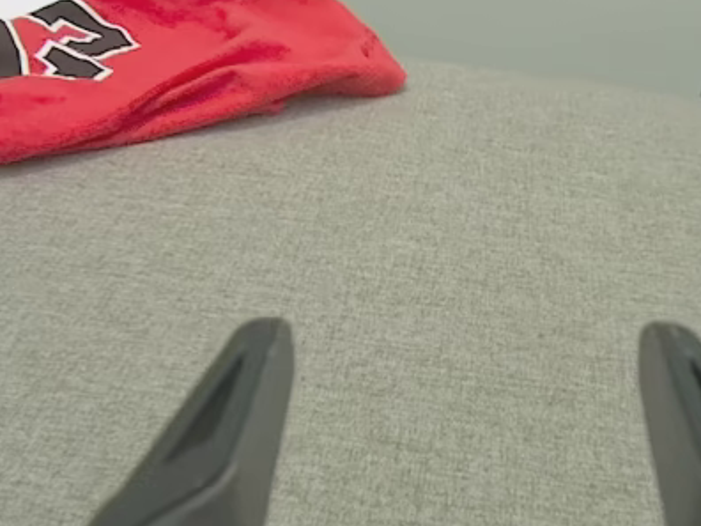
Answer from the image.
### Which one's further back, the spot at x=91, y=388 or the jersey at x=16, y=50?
It would be the jersey at x=16, y=50.

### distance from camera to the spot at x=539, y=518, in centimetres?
I'd estimate 19.4cm.

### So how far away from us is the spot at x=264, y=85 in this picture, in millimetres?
337mm from the camera.

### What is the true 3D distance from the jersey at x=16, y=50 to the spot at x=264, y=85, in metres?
About 0.107m.

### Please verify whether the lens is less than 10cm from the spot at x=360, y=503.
no

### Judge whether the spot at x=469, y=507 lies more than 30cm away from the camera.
no

